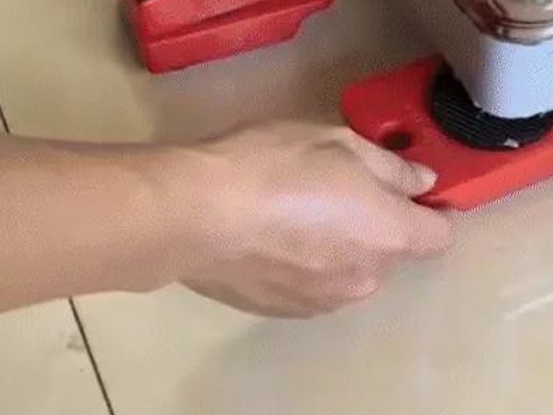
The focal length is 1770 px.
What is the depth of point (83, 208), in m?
0.558
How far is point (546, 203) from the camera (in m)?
0.716
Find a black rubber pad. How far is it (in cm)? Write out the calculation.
Pixel: (479, 120)
Opposite edges: (429, 99), (539, 139)
Apparent size = sqrt((539 - 429)**2 + (139 - 99)**2) = 117 px
Real size ~ 4.7 cm
Distance from the camera = focal length * real size / apparent size = 1770 * 4.7 / 117 = 71.1 cm
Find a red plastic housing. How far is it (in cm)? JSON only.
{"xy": [453, 159], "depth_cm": 70.1}
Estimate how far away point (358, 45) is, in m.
0.779
